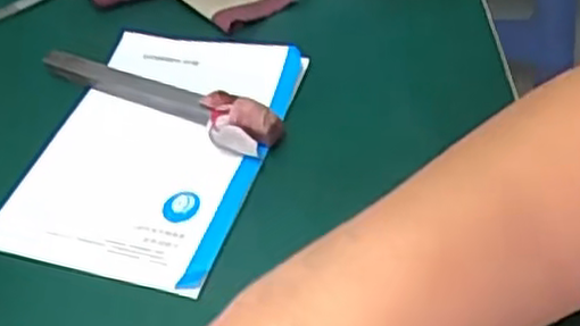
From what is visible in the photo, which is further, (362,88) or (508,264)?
(362,88)

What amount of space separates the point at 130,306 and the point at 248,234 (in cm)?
5.6

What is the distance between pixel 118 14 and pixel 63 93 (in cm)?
5.7

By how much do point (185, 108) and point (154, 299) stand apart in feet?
0.33

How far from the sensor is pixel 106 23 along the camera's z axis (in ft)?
1.52

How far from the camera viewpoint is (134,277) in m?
0.34

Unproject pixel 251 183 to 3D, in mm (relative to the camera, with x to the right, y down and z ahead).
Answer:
(-17, 9, 369)

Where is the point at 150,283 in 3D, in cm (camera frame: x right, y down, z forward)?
(-5.6, 4.9, 34.0)

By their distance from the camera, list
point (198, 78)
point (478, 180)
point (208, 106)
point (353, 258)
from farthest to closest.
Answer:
point (198, 78) > point (208, 106) > point (478, 180) > point (353, 258)

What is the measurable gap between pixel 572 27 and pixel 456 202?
1338 mm

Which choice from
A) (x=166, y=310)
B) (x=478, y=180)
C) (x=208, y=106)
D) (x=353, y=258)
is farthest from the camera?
(x=208, y=106)

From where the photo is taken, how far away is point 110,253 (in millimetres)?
352

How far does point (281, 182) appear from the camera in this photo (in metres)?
0.38

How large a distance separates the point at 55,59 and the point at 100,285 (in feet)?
0.46

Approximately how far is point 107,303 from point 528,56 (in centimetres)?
117.3

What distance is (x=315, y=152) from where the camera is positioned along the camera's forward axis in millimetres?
385

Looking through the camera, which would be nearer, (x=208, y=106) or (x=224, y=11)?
(x=208, y=106)

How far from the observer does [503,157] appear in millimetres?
277

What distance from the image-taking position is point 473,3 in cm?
42.5

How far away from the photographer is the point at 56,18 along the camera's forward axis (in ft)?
1.54

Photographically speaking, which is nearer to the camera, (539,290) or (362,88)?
(539,290)

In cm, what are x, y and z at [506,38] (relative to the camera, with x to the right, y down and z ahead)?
(36.1, -20.9, 135.5)

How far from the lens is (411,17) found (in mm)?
427
